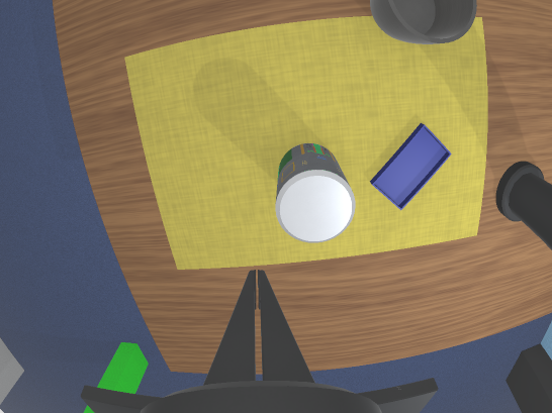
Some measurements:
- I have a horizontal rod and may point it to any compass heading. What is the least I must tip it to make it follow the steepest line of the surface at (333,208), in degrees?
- ~0 deg
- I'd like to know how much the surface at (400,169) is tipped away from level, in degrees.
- ~0 deg
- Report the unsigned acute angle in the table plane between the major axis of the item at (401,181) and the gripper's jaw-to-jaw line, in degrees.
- ~52 deg
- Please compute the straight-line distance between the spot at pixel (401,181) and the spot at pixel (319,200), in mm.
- ~162 mm
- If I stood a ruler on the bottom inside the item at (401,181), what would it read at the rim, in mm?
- ~10 mm
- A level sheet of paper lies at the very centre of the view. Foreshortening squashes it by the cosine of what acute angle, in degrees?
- ~25 deg
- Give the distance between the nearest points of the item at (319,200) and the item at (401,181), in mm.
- ~42 mm
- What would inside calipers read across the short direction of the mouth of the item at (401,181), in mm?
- ~53 mm
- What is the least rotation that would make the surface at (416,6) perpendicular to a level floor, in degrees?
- ~90 deg
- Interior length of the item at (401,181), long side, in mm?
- ~95 mm
